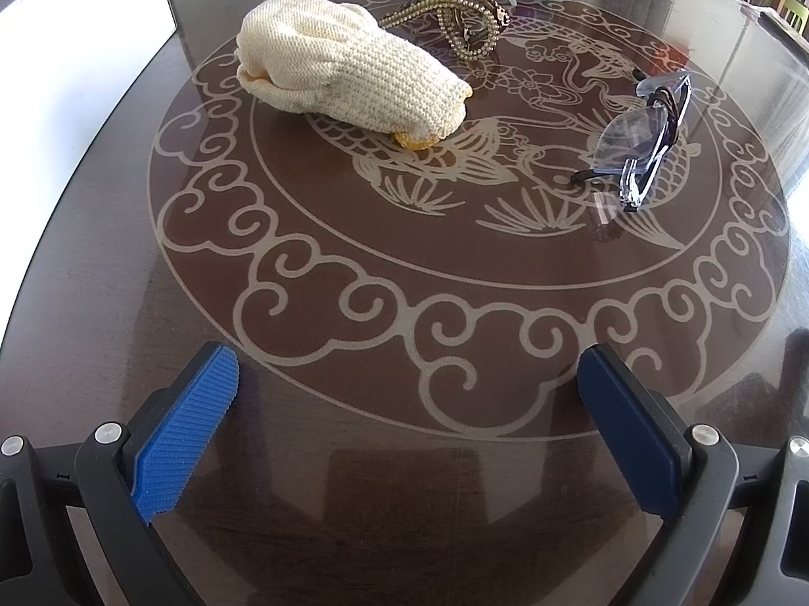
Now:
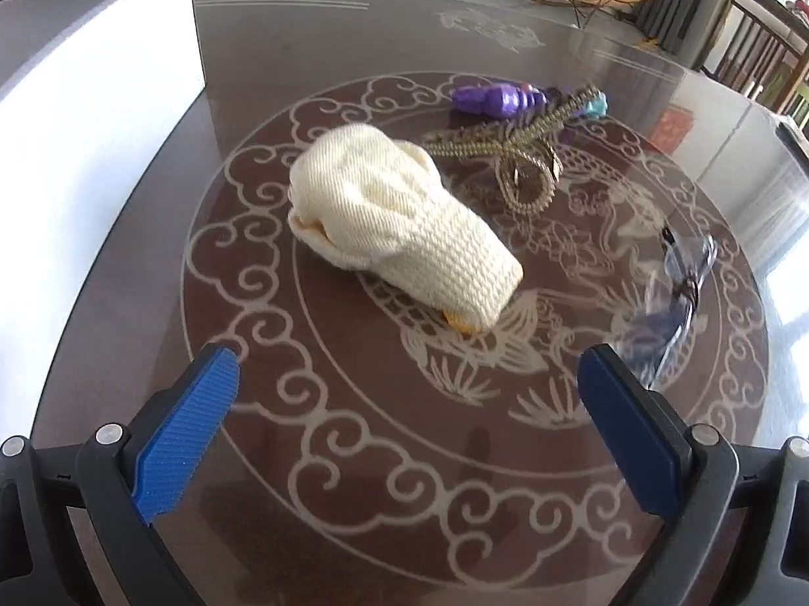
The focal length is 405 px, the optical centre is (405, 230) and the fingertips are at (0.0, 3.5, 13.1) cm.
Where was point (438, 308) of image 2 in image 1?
[387, 130]
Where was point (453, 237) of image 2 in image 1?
[387, 55]
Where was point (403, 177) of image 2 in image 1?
[335, 17]
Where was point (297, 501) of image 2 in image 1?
[242, 333]
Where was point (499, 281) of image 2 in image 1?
[444, 92]
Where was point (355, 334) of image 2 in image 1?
[307, 167]
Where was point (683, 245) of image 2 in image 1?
[654, 80]
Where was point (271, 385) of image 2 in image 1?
[223, 223]
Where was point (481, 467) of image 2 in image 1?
[451, 279]
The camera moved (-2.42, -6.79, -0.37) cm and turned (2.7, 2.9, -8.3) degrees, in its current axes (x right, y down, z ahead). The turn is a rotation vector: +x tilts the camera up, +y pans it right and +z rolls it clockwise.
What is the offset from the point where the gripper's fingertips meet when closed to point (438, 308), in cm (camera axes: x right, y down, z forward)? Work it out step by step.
Same point in image 1: (387, 130)
Lens distortion: small
With the camera's turn undone = (387, 130) rotated by (-2.7, -2.9, 8.3) degrees = (380, 147)
Shift in y = 147 - 308 = -161 px
Pixels from centre = 147 - 230 = -83 px
Depth = (focal length · move down - pixels from centre · move ahead) / shift = (405 · (-6.79) - (-83) · (-0.37)) / (-161) = (-2749.95 - 30.71) / (-161) = -2780.66 / (-161) = 17.3 cm
Right of the camera = (x - centre x) · depth / focal length = (438 - 405) · 17.3 / 405 = 1.4 cm
Down from the camera = (y - centre y) · depth / focal length = (308 - 230) · 17.3 / 405 = 3.3 cm
Offset = (right, down, depth) - fingertips = (1.4, 3.3, 17.3) - (0.0, 3.5, 13.1) = (1.4, -0.2, 4.2) cm
Between the fingers? no
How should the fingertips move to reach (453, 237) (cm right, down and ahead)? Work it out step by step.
Same point in image 1: (387, 55)
Lens distortion: small
With the camera's turn undone = (387, 55) rotated by (-2.7, -2.9, 8.3) degrees = (391, 75)
Shift in y = 75 - 237 = -162 px
Pixels from centre = 75 - 230 = -155 px
Depth = (focal length · move down - pixels from centre · move ahead) / shift = (405 · (-6.79) - (-155) · (-0.37)) / (-162) = (-2749.95 - 57.35) / (-162) = -2807.3 / (-162) = 17.3 cm
Right of the camera = (x - centre x) · depth / focal length = (453 - 405) · 17.3 / 405 = 2.1 cm
Down from the camera = (y - centre y) · depth / focal length = (237 - 230) · 17.3 / 405 = 0.3 cm
Offset = (right, down, depth) - fingertips = (2.1, 0.3, 17.3) - (0.0, 3.5, 13.1) = (2.1, -3.2, 4.2) cm
Between the fingers? no
